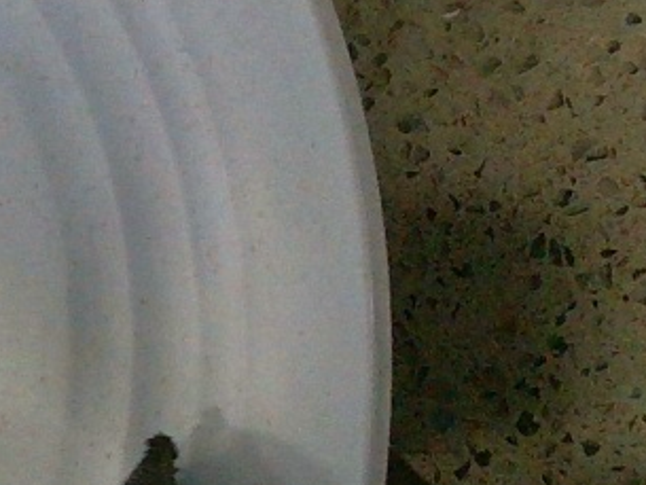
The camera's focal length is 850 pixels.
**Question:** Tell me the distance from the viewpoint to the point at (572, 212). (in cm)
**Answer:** 11cm.

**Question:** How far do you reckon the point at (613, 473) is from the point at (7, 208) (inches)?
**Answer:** 3in.

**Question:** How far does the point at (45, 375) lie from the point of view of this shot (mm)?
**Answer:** 104mm.

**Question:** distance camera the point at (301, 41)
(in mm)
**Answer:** 88mm.

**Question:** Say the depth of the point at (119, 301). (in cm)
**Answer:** 10cm.

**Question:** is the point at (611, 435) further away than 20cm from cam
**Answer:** No.

